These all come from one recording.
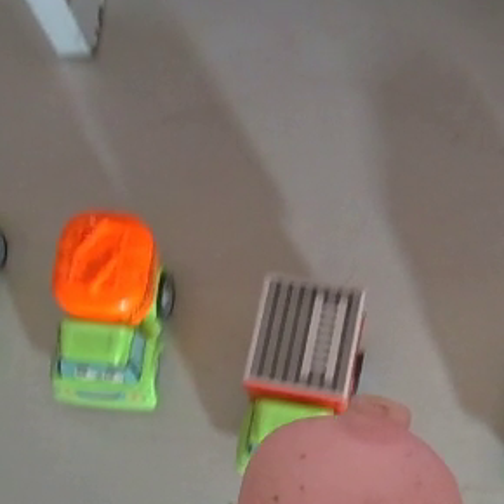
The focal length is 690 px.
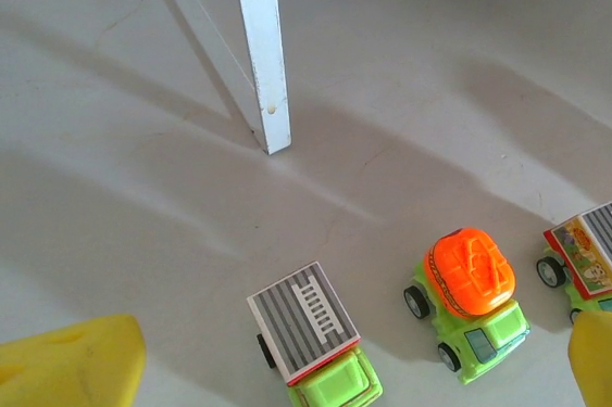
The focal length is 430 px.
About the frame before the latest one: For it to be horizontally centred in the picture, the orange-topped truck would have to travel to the right.
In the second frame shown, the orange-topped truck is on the right.
